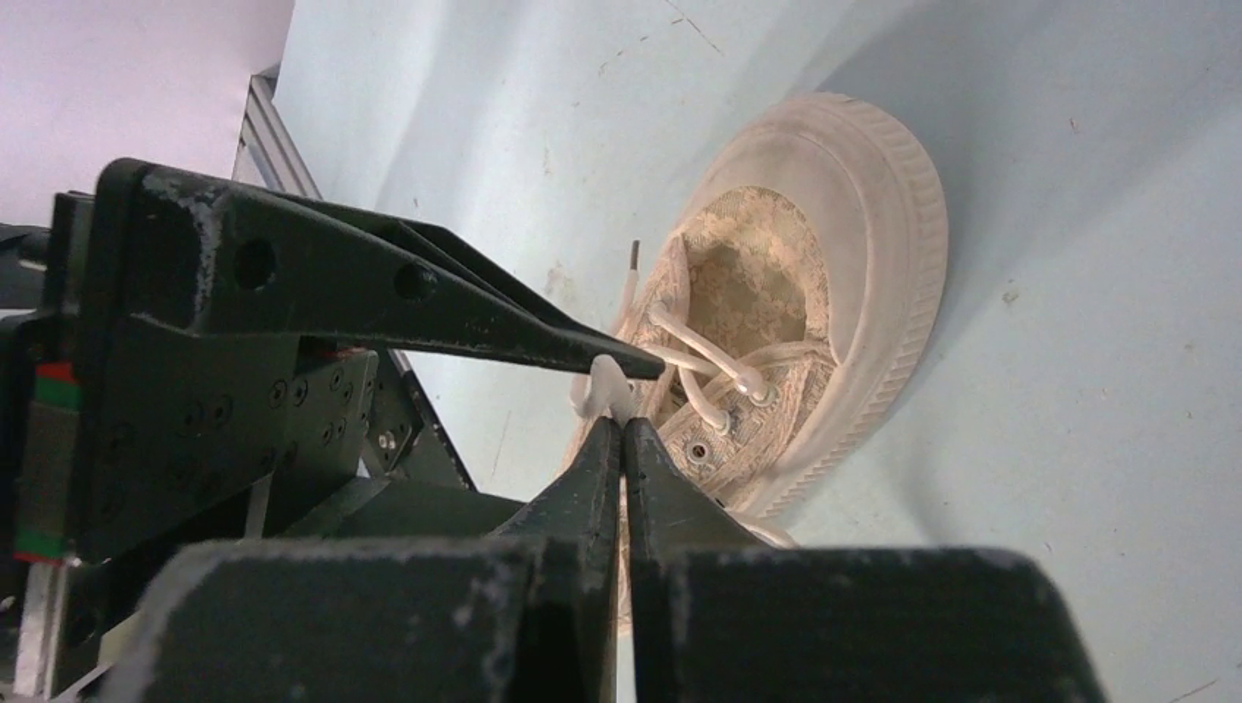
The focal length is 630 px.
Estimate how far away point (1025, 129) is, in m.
0.20
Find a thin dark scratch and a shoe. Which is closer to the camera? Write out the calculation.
Thin dark scratch: pixel (709, 40), depth ≈ 26.8 cm
Shoe: pixel (782, 308), depth ≈ 22.4 cm
Depths: 22.4 < 26.8
Closer: shoe
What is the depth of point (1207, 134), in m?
0.17
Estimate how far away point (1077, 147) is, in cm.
18.8
